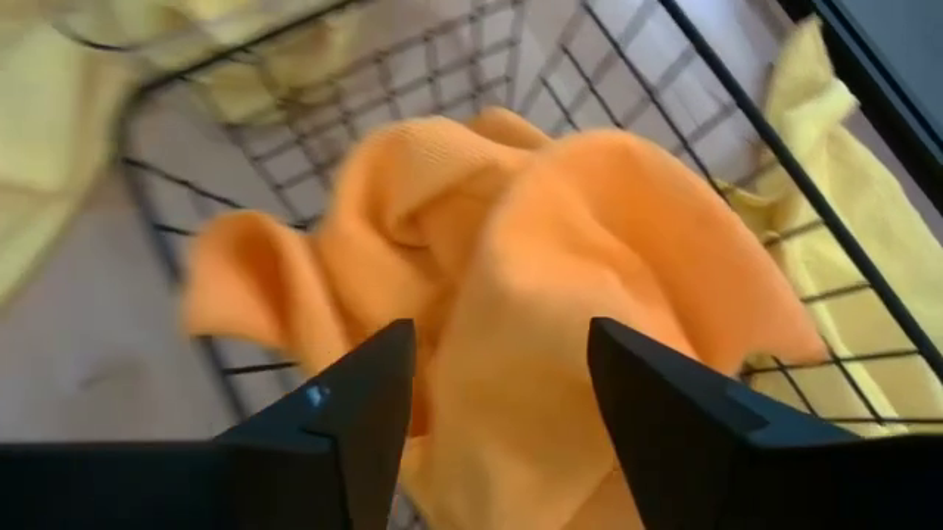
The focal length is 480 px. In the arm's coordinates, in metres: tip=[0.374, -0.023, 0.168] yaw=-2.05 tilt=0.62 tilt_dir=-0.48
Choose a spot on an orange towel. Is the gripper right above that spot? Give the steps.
Orange towel: pixel (498, 233)
Spot straight below the gripper: (495, 360)
Gap right in the image ≈ 0.001 m
Gap up in the image ≈ 0.048 m
Image right, in the arm's axes = (cos(yaw), sin(yaw)) = (cos(-2.05), sin(-2.05)) = (-0.461, -0.887)
Image up, in the arm's axes = (-sin(yaw), cos(yaw)) = (0.887, -0.461)
Move = gap right * image right + gap up * image up = 0.001 * (-0.461, -0.887) + 0.048 * (0.887, -0.461) = (0.042, -0.023) m
New position = tip + move = (0.374, -0.023) + (0.042, -0.023) = (0.416, -0.046) m
Distance to move = sqrt(0.042^2 + (-0.023)^2) = 0.048 m
Lined up (within 0.02 m)? 0.048 >= 0.02, so no
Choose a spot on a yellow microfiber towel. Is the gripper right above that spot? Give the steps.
Yellow microfiber towel: pixel (811, 102)
Spot straight below the gripper: (495, 360)
Gap right in the image ≈ 0.197 m
Gap up in the image ≈ 0.158 m
Image right, in the arm's axes = (cos(yaw), sin(yaw)) = (cos(-2.05), sin(-2.05)) = (-0.461, -0.887)
Image up, in the arm's axes = (-sin(yaw), cos(yaw)) = (0.887, -0.461)
Move = gap right * image right + gap up * image up = 0.197 * (-0.461, -0.887) + 0.158 * (0.887, -0.461) = (0.049, -0.248) m
New position = tip + move = (0.374, -0.023) + (0.049, -0.248) = (0.423, -0.271) m
Distance to move = sqrt(0.049^2 + (-0.248)^2) = 0.253 m
Lined up (within 0.02 m)? 0.253 >= 0.02, so no
